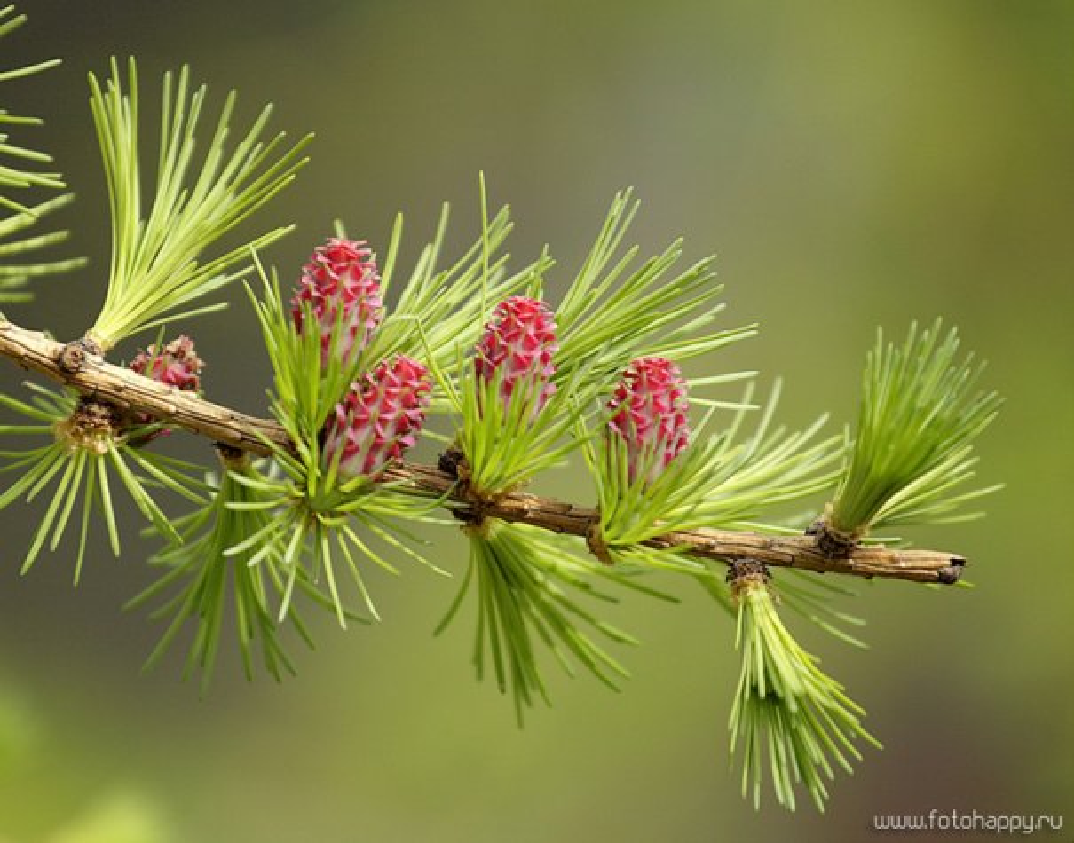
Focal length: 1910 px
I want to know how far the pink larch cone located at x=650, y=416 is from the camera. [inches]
7.3
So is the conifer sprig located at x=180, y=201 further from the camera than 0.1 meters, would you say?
yep
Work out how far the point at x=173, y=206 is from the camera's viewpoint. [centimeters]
20.4
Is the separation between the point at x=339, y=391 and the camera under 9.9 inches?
yep
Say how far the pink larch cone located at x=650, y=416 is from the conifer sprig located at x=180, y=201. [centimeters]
5.5
